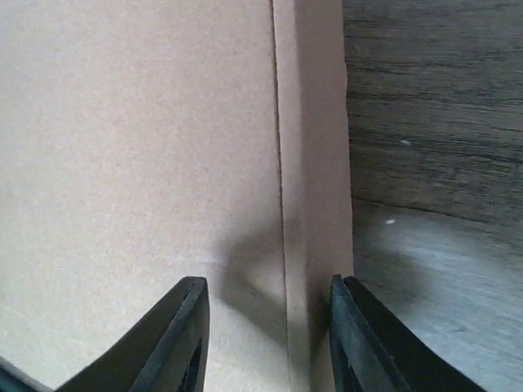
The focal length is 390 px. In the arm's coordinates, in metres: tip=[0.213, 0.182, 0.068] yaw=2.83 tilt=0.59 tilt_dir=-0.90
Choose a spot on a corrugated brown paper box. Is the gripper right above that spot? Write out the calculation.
Corrugated brown paper box: at (146, 117)
Going straight down, the gripper lands at: (273, 294)
Offset right in the picture ≈ -0.045 m
Offset up in the picture ≈ 0.043 m
Picture right, in the arm's axes = (cos(yaw), sin(yaw)) = (cos(2.83), sin(2.83)) = (-0.952, 0.307)
Picture up, in the arm's axes = (-sin(yaw), cos(yaw)) = (-0.307, -0.952)
Move = offset right × picture right + offset up × picture up = -0.045 × (-0.952, 0.307) + 0.043 × (-0.307, -0.952) = (0.030, -0.055) m
New position = tip + move = (0.213, 0.182) + (0.030, -0.055) = (0.243, 0.127) m
Length of the move = √(0.030² + (-0.055)²) = 0.063 m
Lined up (within 0.02 m)? 0.063 ≥ 0.02, so no
